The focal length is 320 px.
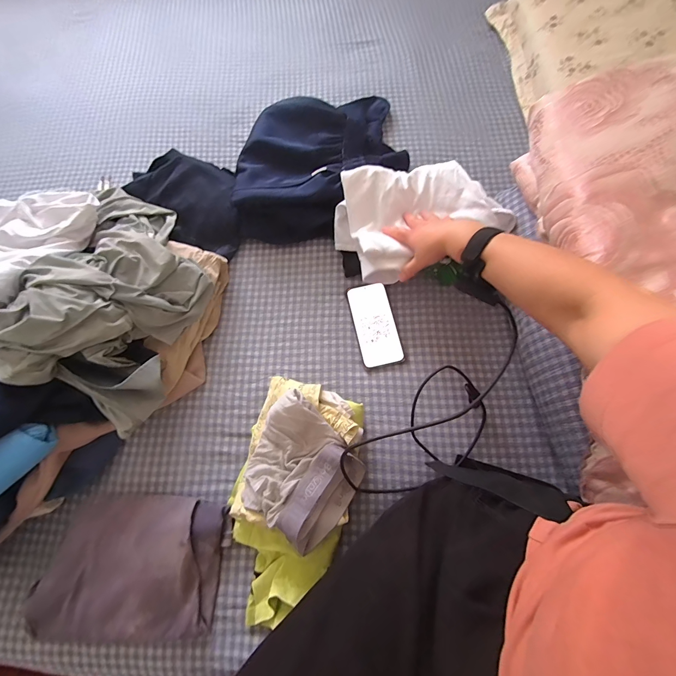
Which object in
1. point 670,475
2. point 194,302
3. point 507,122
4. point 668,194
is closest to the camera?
point 670,475

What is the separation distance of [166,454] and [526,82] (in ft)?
3.60

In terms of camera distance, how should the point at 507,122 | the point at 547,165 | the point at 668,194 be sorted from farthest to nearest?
1. the point at 507,122
2. the point at 547,165
3. the point at 668,194

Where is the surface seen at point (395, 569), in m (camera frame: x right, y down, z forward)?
(0.065, 0.261, 0.365)

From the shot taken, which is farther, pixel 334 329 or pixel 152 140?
pixel 152 140

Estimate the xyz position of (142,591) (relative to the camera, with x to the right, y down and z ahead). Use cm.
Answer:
(-27.3, 35.4, 45.2)

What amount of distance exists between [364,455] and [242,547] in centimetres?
23.3

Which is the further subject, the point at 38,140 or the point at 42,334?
the point at 38,140

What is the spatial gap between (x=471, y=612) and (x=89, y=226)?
30.56 inches

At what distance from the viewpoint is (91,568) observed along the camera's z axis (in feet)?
1.53

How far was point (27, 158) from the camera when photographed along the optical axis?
0.77m

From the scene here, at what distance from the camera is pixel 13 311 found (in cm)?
44.2

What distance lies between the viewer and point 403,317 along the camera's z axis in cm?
60.9

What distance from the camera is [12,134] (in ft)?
2.61

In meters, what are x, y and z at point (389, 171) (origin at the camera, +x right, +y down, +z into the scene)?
(0.094, -0.303, 0.588)

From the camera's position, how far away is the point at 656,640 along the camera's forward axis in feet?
0.48

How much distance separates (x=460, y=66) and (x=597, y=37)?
0.922 feet

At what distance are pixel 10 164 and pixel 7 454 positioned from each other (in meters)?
0.73

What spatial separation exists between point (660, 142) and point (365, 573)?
24.65 inches

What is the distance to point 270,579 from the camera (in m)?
0.46

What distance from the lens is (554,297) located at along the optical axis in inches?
12.97

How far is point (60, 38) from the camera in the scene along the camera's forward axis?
87.1cm
